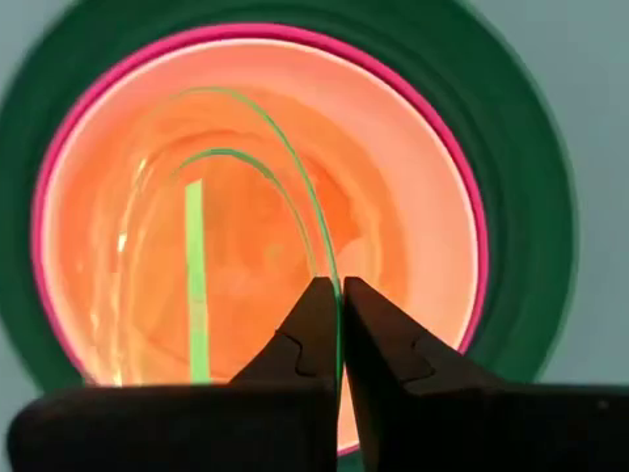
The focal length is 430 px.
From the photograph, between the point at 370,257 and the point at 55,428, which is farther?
the point at 370,257

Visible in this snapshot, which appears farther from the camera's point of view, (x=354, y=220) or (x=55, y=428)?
(x=354, y=220)

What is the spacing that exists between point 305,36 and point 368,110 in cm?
4.1

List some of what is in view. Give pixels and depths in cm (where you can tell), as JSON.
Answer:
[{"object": "pink plate", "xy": [468, 197], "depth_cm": 18.5}, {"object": "orange plate", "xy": [385, 184], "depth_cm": 18.8}, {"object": "dark green plate", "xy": [7, 224]}]

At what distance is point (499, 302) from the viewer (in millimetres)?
194

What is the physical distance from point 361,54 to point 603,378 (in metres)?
0.201

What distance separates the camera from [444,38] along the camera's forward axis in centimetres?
17.8

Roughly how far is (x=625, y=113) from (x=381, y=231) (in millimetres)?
123

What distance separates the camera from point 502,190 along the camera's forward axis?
0.611 ft

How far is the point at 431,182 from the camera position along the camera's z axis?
18.6cm

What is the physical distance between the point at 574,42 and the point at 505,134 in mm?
57

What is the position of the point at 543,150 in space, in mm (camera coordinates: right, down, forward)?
(97, -37, 186)

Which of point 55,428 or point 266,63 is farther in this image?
point 266,63

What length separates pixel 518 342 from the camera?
19.8 cm

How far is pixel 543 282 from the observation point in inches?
7.64

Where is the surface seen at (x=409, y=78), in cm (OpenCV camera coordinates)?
(4.0, -6.6, 18.0)

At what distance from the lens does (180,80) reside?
18.7 cm

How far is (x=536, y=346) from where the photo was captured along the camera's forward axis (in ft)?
0.653
